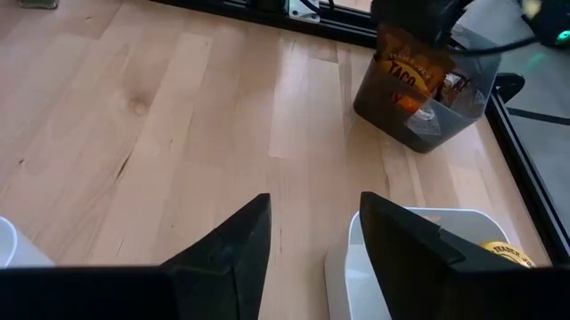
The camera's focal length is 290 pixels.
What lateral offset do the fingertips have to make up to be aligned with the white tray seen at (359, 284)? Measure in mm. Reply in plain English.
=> The TCP must translate sideways to align with the white tray seen at (359, 284), by 58 mm to the right.
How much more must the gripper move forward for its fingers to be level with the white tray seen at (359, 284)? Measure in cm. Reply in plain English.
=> Along the gripper's pointing direction, the white tray seen at (359, 284) lies ahead of the fingertips by 11.5 cm.
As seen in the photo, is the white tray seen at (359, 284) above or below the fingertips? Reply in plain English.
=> In the photo, the white tray seen at (359, 284) is below the fingertips.
